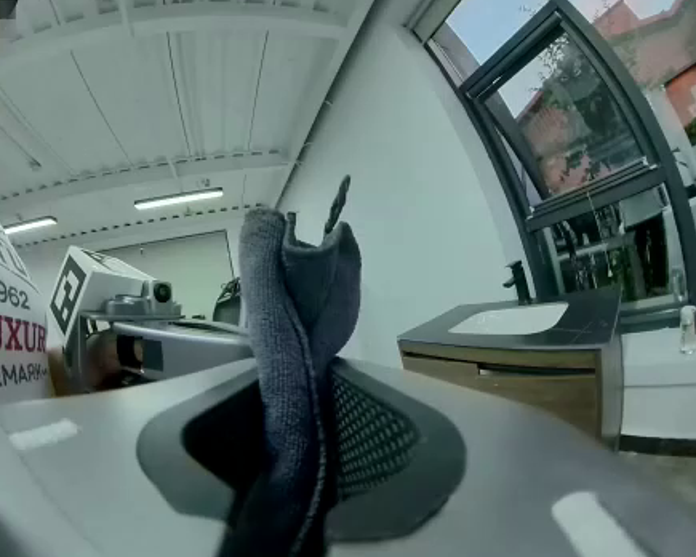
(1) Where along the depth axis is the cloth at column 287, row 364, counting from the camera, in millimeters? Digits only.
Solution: 89
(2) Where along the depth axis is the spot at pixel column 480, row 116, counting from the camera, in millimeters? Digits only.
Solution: 1243
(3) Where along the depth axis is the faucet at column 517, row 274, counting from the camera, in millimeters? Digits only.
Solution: 1035
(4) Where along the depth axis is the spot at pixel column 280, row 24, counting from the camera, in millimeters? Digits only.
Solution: 1066
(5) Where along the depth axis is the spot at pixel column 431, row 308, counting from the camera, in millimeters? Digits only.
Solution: 1707
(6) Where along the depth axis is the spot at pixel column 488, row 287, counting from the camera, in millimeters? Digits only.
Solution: 1282
